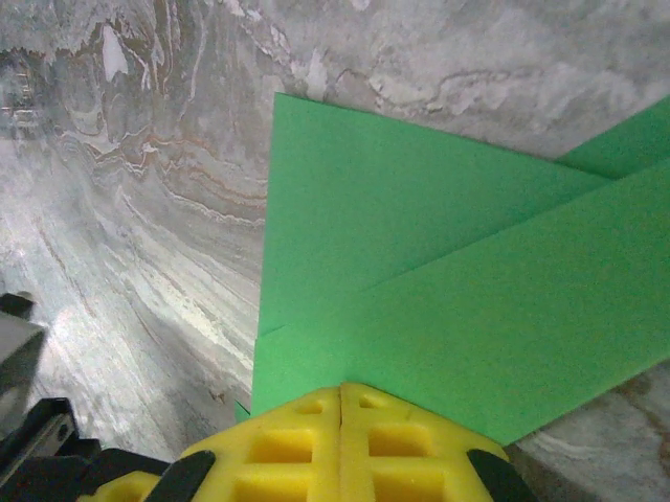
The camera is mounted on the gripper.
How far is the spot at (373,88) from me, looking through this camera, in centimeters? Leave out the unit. 7.1
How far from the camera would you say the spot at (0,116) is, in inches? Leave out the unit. 12.2
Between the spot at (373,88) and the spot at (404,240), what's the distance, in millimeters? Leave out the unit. 27
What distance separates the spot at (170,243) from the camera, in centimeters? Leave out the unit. 14.6
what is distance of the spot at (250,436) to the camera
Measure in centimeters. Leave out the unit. 6.9
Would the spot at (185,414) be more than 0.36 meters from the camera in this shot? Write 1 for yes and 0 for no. 0
